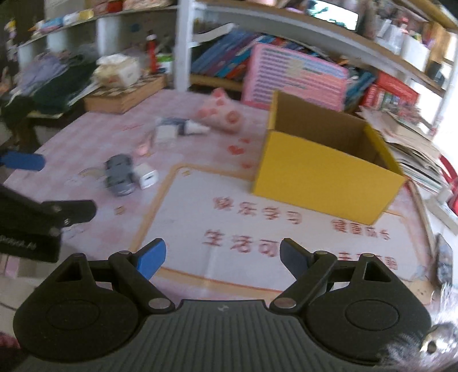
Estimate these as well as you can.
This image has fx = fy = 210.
Prompt: Do you know how wide the pink plush at <220, 114> is?
Response: Edge to edge, the pink plush at <220, 114> spans 0.101 meters.

Prompt: How far does the pink plush at <220, 114> lie from the point of view of this shot?
Response: The z-distance from the camera to the pink plush at <220, 114> is 0.440 meters.

Prompt: For this image, determine the depth of the grey toy car at <120, 174>.
Response: Measured from the camera, the grey toy car at <120, 174> is 0.284 meters away.

